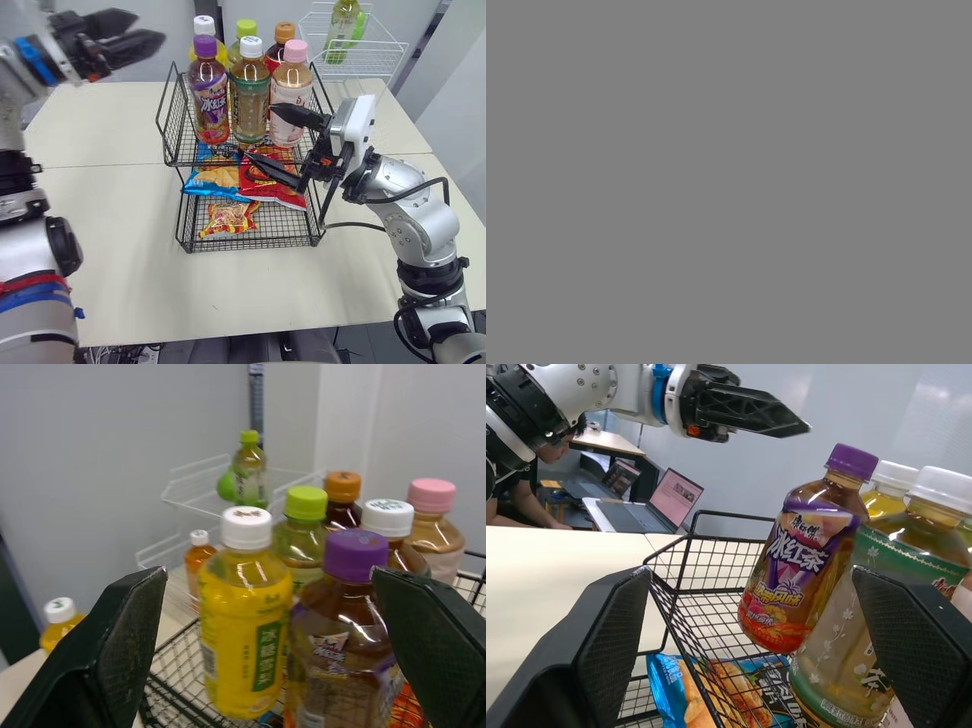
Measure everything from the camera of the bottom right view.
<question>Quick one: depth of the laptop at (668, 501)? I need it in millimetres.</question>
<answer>1232 millimetres</answer>
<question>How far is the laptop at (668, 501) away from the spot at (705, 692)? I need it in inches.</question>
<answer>45.4 inches</answer>
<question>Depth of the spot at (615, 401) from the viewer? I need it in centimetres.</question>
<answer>27.6 centimetres</answer>
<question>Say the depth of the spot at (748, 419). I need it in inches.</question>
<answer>9.2 inches</answer>
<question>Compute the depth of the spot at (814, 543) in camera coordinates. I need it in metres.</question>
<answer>0.182 metres</answer>
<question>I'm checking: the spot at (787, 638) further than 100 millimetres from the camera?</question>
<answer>yes</answer>
